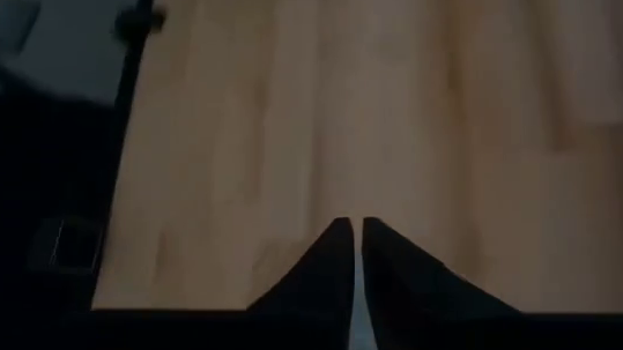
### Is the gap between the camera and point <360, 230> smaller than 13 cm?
Yes

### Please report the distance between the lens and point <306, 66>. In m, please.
0.381 m

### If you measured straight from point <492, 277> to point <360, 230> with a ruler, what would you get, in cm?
24.9 cm

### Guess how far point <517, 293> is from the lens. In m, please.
0.288 m

